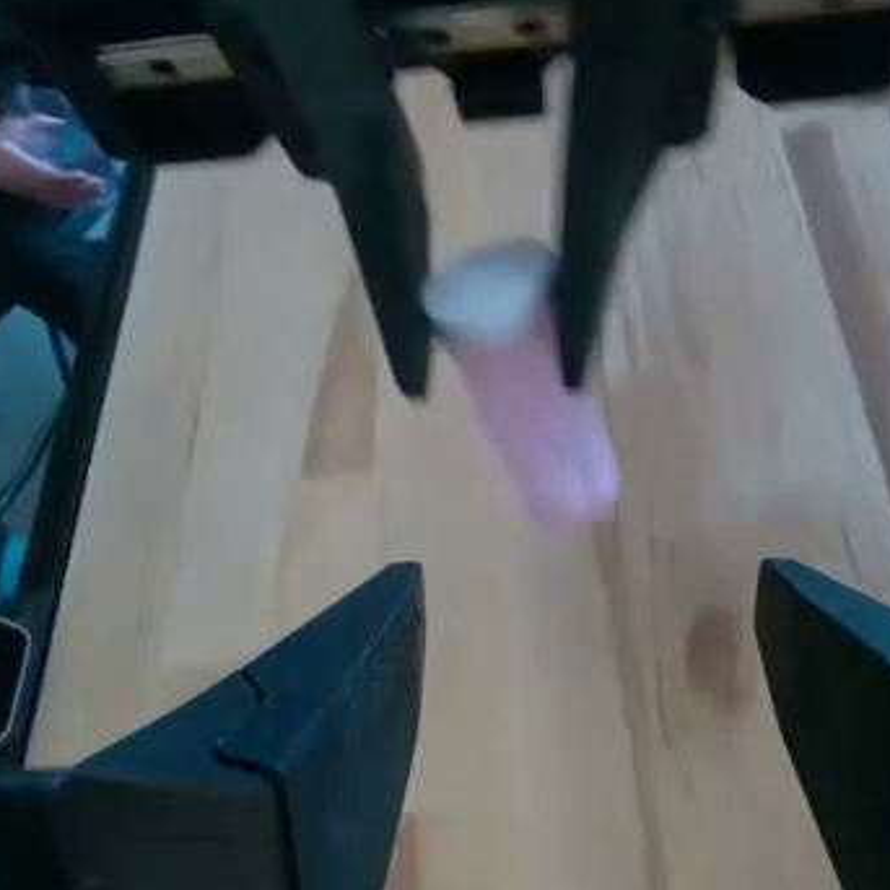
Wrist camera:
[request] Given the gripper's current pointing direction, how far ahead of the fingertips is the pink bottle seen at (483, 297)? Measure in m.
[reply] Roughly 0.058 m ahead of the tips.
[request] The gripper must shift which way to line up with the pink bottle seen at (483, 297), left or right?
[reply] Hmm, left.
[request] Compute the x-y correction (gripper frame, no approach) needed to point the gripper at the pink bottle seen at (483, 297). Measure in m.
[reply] Move the gripper 0.018 m left and 0.028 m up.
